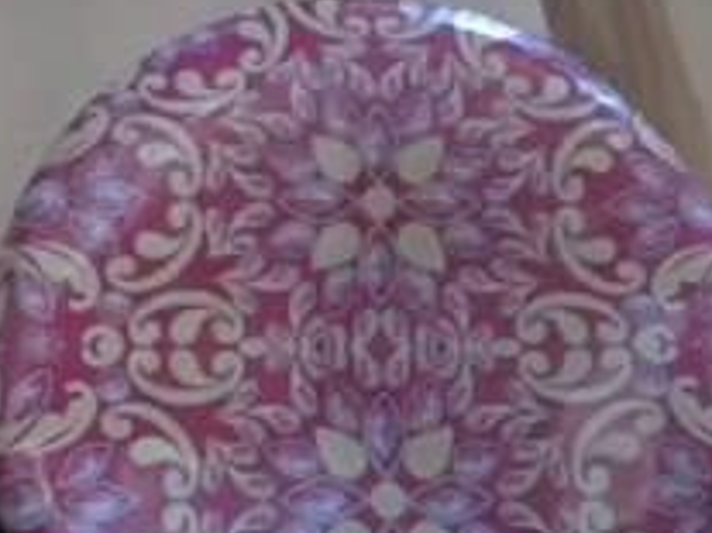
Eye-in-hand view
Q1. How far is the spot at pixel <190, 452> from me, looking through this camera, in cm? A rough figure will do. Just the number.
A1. 8

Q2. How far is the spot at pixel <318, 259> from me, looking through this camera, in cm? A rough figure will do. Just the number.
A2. 9

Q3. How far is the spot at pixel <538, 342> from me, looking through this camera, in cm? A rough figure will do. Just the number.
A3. 9

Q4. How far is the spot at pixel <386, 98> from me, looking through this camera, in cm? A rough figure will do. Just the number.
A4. 9

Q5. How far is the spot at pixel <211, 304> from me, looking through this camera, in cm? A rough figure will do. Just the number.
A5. 9

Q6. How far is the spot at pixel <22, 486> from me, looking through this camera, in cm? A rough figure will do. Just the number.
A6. 8

